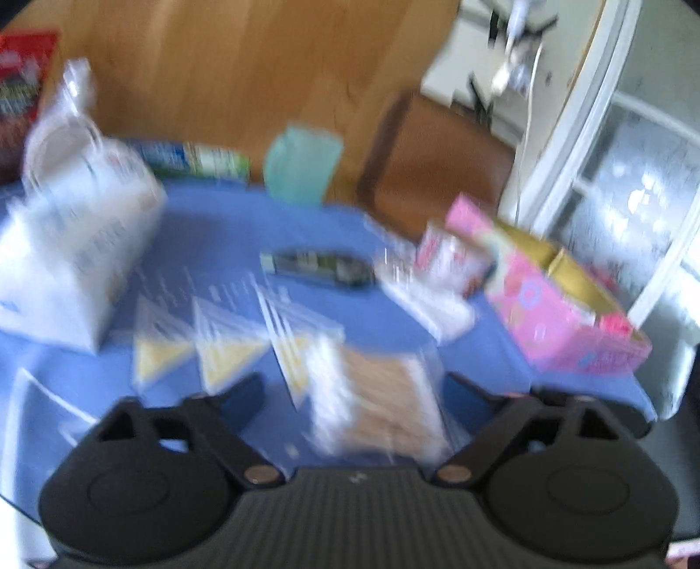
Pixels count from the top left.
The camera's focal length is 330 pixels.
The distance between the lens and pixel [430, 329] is 269 mm.
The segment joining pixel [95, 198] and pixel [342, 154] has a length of 423 mm.
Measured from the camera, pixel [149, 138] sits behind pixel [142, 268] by 158 mm.
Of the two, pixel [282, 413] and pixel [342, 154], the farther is pixel [342, 154].
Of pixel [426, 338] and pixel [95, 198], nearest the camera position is pixel [95, 198].
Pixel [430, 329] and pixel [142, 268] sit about 231 mm from each other.
